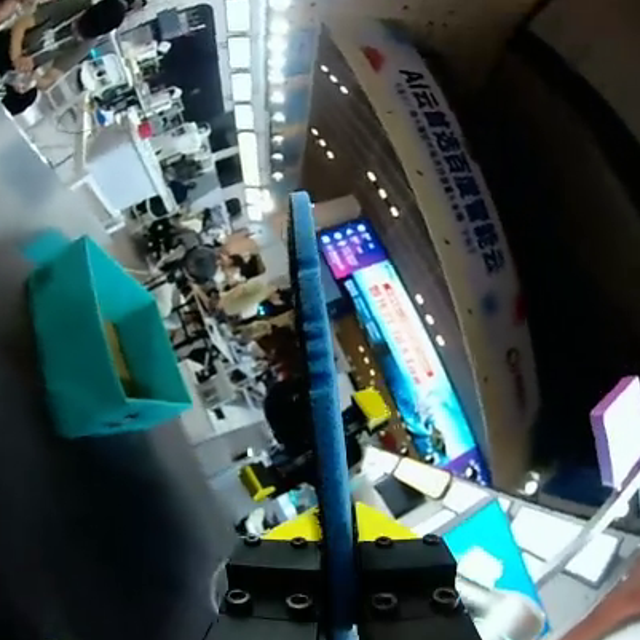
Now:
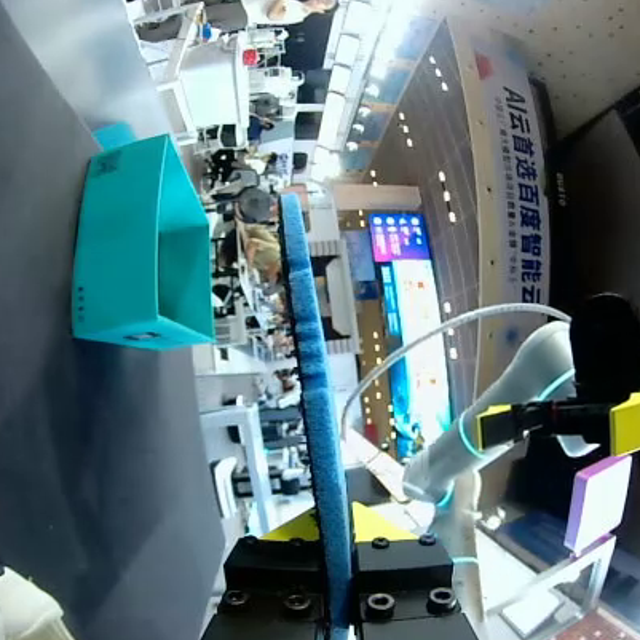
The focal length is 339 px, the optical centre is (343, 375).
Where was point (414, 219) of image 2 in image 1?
[359, 226]
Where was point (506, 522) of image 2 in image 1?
[543, 483]
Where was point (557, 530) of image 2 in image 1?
[594, 472]
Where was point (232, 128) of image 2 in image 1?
[157, 198]
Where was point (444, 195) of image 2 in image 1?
[379, 193]
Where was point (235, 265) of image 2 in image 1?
[202, 326]
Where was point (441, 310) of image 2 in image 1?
[414, 303]
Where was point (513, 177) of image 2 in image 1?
[437, 153]
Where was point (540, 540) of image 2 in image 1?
[582, 487]
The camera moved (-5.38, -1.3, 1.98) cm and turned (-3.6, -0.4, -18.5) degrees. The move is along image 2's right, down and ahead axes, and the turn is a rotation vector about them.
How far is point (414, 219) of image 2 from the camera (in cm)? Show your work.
Match in image 1: (359, 226)
Lens distortion: too large to triangulate
Depth ≈ 624.3 cm
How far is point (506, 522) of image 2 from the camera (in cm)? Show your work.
Match in image 1: (543, 483)
Lens distortion: too large to triangulate
Depth ≈ 423.2 cm
